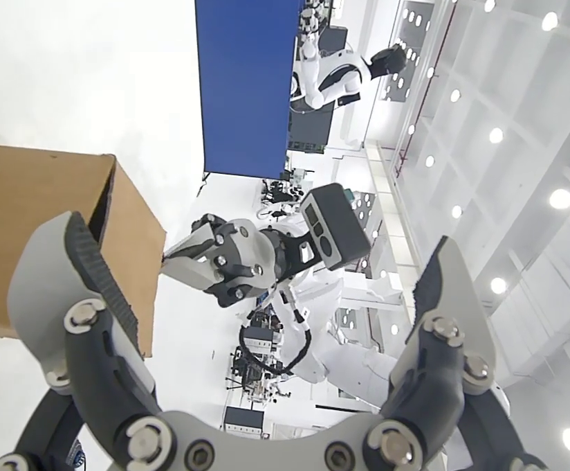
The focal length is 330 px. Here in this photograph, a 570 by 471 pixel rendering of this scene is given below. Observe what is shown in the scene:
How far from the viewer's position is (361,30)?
6.436 metres

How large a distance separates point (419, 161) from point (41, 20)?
7874 millimetres

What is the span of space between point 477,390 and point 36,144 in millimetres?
251

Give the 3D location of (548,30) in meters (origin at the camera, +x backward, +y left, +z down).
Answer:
(-4.471, -3.698, -2.861)

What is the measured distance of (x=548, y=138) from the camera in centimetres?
451.5

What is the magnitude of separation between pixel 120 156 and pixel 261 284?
17.9 centimetres

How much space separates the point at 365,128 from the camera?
23.375ft

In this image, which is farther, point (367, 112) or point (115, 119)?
point (367, 112)

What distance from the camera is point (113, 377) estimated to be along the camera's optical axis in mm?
66

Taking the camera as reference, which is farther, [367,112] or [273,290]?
[367,112]

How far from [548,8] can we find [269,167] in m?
5.821

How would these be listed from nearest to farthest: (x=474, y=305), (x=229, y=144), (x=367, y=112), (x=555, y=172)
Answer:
(x=474, y=305) → (x=229, y=144) → (x=555, y=172) → (x=367, y=112)

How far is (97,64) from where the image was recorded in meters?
0.243

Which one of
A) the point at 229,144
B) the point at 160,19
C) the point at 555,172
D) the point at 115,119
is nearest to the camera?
the point at 115,119

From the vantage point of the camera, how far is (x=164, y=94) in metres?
0.374

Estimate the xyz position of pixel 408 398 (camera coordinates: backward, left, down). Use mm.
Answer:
(-71, -26, 34)

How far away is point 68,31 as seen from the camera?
0.674 feet

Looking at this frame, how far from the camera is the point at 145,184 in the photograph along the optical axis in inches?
14.14

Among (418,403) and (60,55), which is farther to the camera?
(60,55)

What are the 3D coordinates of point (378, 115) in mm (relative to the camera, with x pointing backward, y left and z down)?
(-7044, -1996, -2553)

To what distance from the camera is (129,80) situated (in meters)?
0.293

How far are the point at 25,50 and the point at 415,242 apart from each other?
7.777 meters

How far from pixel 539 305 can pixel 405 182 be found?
3.685 m
